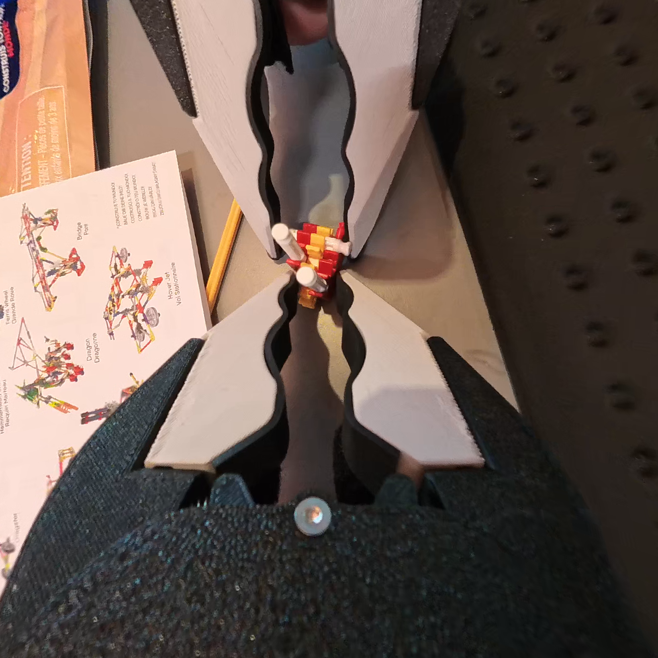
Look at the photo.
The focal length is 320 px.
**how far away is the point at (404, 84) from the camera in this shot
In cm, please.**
approx. 9.7 cm

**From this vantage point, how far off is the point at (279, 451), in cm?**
approx. 7.5 cm

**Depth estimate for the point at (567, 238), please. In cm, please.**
approx. 12.5 cm

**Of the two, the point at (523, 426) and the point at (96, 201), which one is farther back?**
the point at (96, 201)

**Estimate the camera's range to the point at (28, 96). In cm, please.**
approx. 16.8 cm

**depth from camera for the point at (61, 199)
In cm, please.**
approx. 15.7 cm

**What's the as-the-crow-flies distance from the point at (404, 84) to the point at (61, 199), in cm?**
approx. 17.2 cm

